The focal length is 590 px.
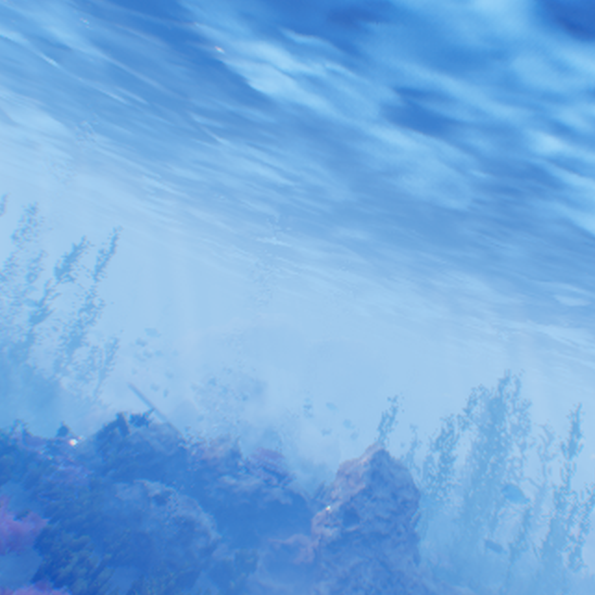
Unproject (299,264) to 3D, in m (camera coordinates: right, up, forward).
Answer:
(0.42, 2.49, 43.59)

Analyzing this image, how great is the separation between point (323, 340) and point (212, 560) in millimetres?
41612

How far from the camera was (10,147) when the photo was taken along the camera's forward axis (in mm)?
40945

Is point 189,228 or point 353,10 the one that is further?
point 189,228

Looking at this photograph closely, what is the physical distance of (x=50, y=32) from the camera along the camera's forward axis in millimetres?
18845

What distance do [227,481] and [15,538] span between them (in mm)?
5134

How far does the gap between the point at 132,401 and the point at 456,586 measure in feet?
101

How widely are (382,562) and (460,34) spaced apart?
37.3ft

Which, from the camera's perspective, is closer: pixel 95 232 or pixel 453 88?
pixel 453 88

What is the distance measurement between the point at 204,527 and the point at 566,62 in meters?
11.8

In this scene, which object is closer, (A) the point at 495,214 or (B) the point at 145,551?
(B) the point at 145,551

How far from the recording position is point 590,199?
1503cm

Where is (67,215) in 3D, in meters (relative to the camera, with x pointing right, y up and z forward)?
(-25.01, 9.24, 70.39)

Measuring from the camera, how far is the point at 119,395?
43771mm

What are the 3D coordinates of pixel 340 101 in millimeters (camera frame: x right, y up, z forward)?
(1202, 5165, 15432)

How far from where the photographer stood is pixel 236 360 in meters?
51.5

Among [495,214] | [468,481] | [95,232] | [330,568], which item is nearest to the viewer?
[330,568]

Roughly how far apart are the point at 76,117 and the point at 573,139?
21939 millimetres

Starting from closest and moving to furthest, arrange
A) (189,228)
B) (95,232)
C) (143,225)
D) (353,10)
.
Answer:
1. (353,10)
2. (189,228)
3. (143,225)
4. (95,232)

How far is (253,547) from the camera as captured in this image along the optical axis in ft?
48.4

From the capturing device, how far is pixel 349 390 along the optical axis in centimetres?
5368

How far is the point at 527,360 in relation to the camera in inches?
1912

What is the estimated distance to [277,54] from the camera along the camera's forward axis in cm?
1441
